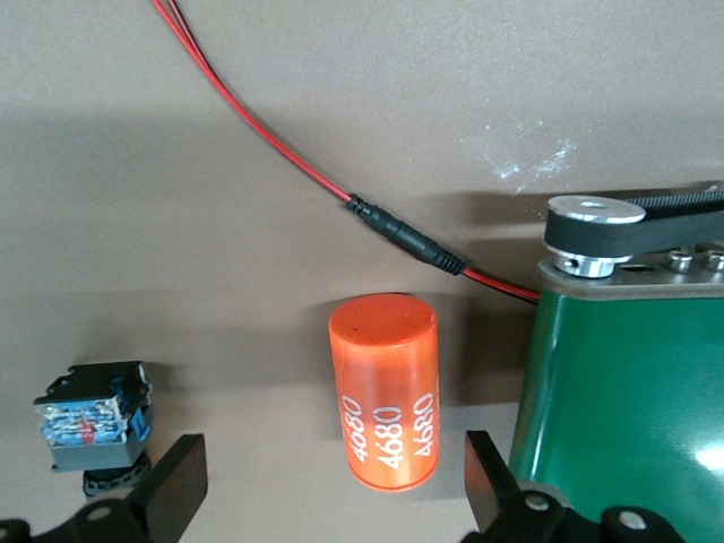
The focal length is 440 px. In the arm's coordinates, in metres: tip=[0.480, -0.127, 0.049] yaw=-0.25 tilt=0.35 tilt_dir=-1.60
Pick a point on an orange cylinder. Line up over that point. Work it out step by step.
Orange cylinder: at (385, 404)
Where the gripper would land: (336, 393)
Error right in the picture ≈ 0.020 m
Error up in the picture ≈ 0.002 m
Picture right, in the arm's axes = (cos(yaw), sin(yaw)) = (cos(-0.25), sin(-0.25)) = (0.969, -0.247)
Picture up, in the arm's axes = (-sin(yaw), cos(yaw)) = (0.247, 0.969)
Move = error right × picture right + error up × picture up = 0.020 × (0.969, -0.247) + 0.002 × (0.247, 0.969) = (0.020, -0.003) m
Target = tip + move = (0.480, -0.127) + (0.020, -0.003) = (0.500, -0.130) m
Distance to move = √(0.020² + (-0.003)²) = 0.02022 m
Lined up to begin with (within 0.02 m)? 0.02022 ≥ 0.02, so no
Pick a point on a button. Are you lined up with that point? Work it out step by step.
Button: at (93, 420)
Where the gripper would land: (336, 393)
Error right in the picture ≈ -0.106 m
Error up in the picture ≈ -0.010 m
Picture right, in the arm's axes = (cos(yaw), sin(yaw)) = (cos(-0.25), sin(-0.25)) = (0.969, -0.247)
Picture up, in the arm's axes = (-sin(yaw), cos(yaw)) = (0.247, 0.969)
Move = error right × picture right + error up × picture up = -0.106 × (0.969, -0.247) + (-0.010) × (0.247, 0.969) = (-0.105, 0.016) m
Target = tip + move = (0.480, -0.127) + (-0.105, 0.016) = (0.375, -0.111) m
Distance to move = √((-0.105)² + 0.016²) = 0.106 m
Lined up (within 0.02 m)? 0.106 ≥ 0.02, so no
